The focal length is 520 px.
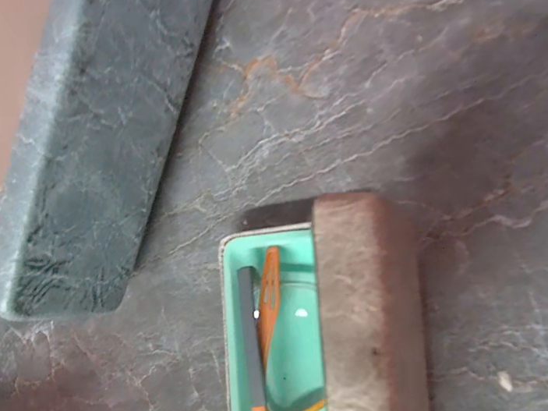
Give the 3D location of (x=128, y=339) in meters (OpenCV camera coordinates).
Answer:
(-0.077, 0.066, 0.265)

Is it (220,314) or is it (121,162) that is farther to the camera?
(220,314)

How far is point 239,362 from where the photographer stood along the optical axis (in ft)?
0.726

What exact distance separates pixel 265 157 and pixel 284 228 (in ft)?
0.122

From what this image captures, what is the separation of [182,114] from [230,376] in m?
0.122

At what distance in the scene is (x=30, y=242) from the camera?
0.189 meters

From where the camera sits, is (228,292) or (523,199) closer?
(523,199)

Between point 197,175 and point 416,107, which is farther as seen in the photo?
point 197,175

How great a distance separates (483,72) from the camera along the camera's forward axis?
0.687ft

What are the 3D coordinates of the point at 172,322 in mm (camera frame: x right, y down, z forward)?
(-51, 55, 254)

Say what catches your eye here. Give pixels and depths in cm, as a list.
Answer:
- rough grey-brown shell (375, 380): 16.1 cm

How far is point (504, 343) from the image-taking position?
7.63 inches

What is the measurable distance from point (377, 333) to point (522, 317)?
65mm

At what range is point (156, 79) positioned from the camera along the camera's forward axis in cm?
22.3

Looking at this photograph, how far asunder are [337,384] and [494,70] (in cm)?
12.4

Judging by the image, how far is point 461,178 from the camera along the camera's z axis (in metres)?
0.208

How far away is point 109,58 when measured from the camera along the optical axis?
0.655 feet

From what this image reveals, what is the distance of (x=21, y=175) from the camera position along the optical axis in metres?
0.187
